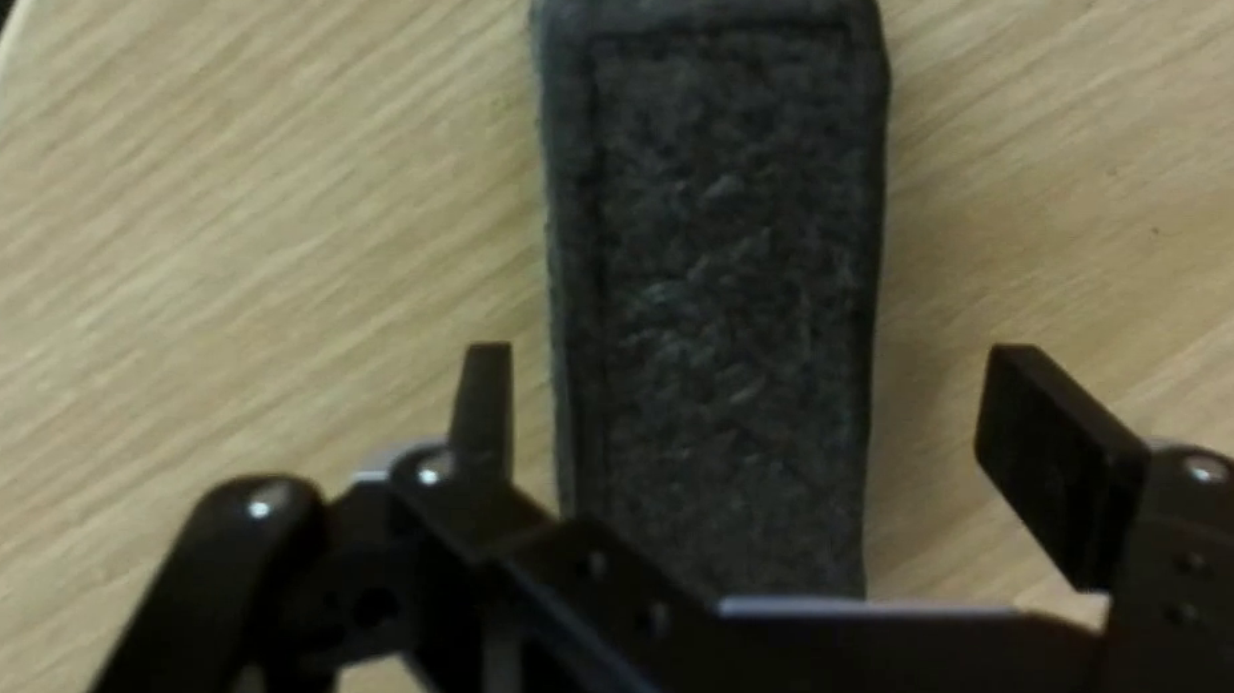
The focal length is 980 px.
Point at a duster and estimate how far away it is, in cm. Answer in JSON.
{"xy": [722, 262], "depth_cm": 14.4}
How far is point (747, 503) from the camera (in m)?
0.156
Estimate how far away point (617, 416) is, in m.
0.152
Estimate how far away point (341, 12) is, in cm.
15.0
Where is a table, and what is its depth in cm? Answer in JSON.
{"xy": [236, 197], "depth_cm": 15.9}
